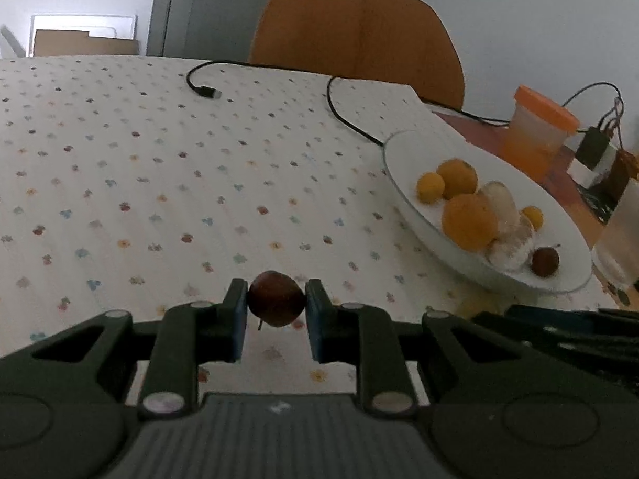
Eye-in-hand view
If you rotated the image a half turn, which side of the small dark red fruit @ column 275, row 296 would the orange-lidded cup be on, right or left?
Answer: left
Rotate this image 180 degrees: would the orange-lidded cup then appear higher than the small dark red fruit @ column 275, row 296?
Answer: no
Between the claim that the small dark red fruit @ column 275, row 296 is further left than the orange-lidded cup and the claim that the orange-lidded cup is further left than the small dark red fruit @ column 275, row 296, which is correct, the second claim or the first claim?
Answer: the first claim
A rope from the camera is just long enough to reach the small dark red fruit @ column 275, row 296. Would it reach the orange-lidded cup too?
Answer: no
